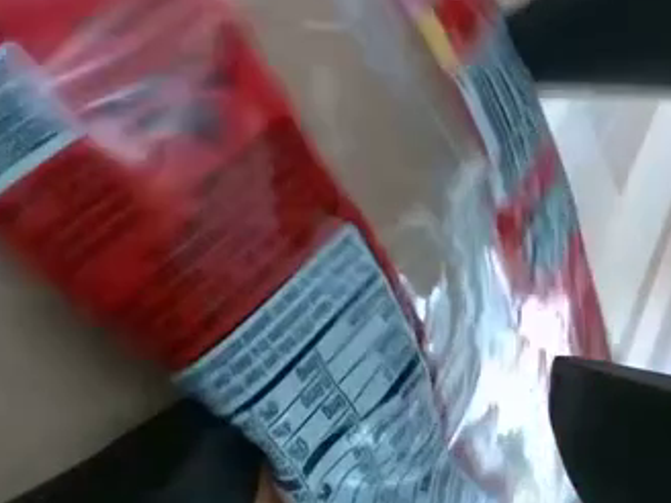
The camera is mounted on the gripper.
Prompt: Estimate the distance from the camera to the packet at pixel [295, 250].
Response: 91 millimetres

Prompt: What's the range from the camera to the spot at pixel [164, 225]?
Response: 82 millimetres

Prompt: Tell me how far into the scene the spot at pixel [93, 393] sits, measured from the camera.
Response: 87 millimetres

Prompt: Can you tell how far the spot at pixel [649, 430] is from the camera?
Response: 74 millimetres

Prompt: checking depth order, the spot at pixel [561, 9] or the spot at pixel [179, 270] nearer the camera?
Response: The spot at pixel [179, 270]

Prompt: Checking: how far is the spot at pixel [93, 393] from the packet at pixel [295, 250]?
Response: 33 millimetres

